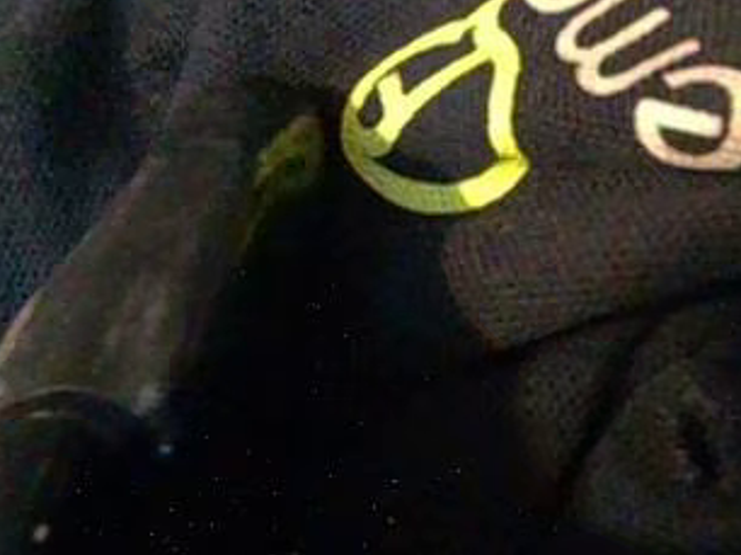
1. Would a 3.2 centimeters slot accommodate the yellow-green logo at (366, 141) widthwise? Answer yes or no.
yes
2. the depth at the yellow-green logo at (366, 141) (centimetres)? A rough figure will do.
9
